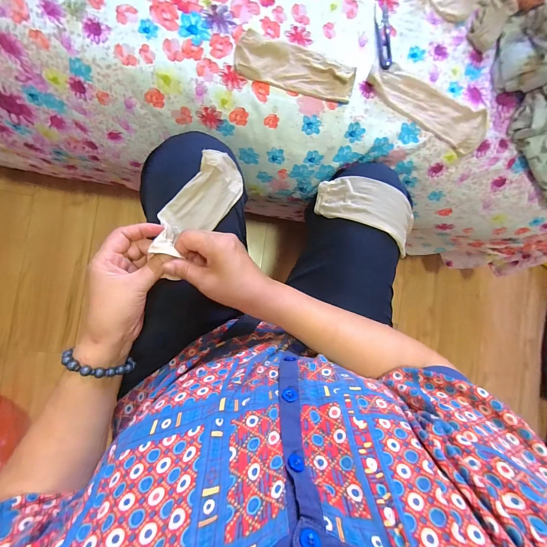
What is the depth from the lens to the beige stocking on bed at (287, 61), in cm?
41.6
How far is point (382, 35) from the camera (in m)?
0.44
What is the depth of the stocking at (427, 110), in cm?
44.6
